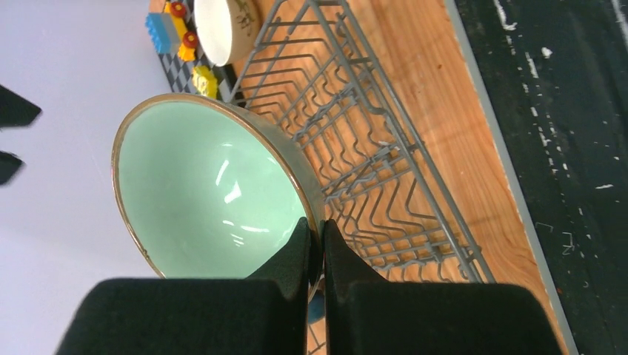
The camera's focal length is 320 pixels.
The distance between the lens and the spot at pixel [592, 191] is 9 inches.
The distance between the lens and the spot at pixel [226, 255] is 7 inches.
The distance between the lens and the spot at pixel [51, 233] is 25 inches.
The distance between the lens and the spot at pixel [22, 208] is 24 inches.
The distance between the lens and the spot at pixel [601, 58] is 8 inches.
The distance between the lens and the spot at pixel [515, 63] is 10 inches.
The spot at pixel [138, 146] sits 6 inches from the camera.
